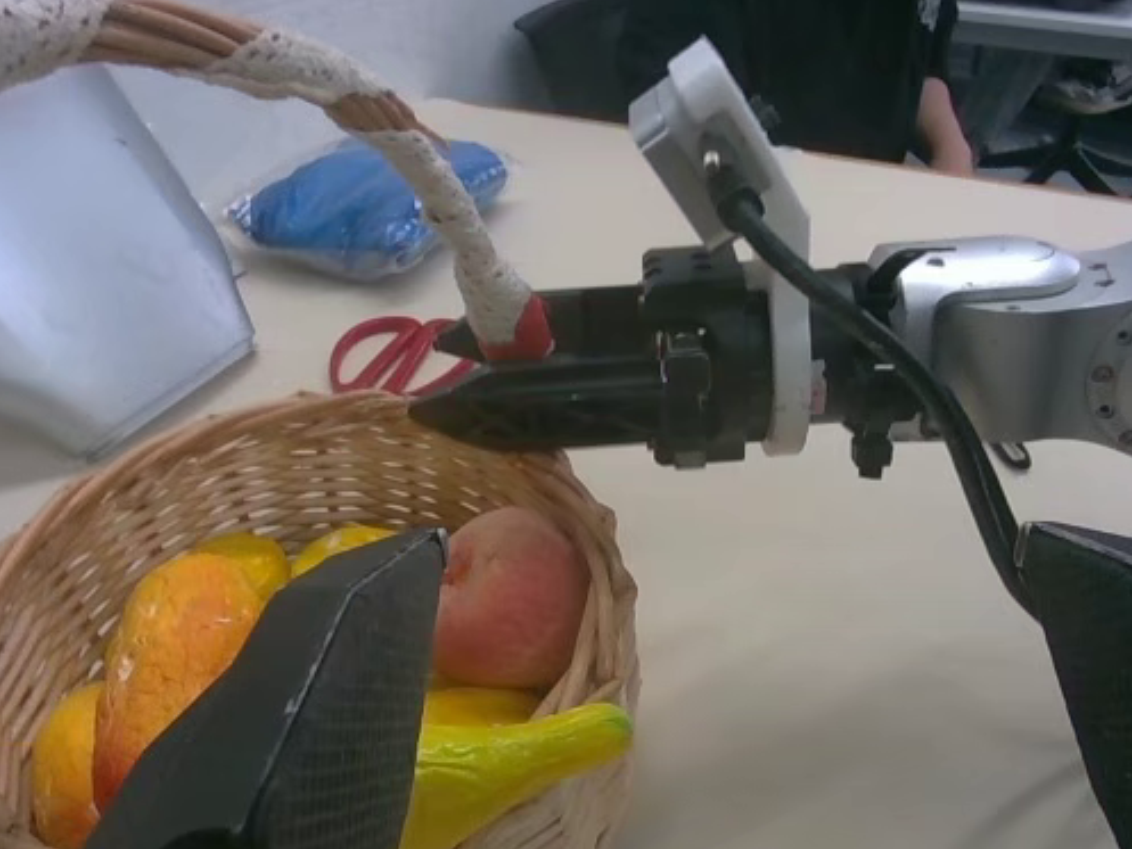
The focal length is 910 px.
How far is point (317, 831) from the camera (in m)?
0.065
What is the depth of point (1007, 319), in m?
0.234
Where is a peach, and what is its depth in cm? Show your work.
Pixel: (513, 588)
Endpoints: (498, 685), (527, 510)
Span in the image = sqrt((527 - 498)**2 + (685 - 510)**2) = 177 px
True span ~ 5.9 cm
Depth = focal length * true span / span in the image = 910 * 5.9 / 177 = 30.3 cm
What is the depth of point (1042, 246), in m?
0.251
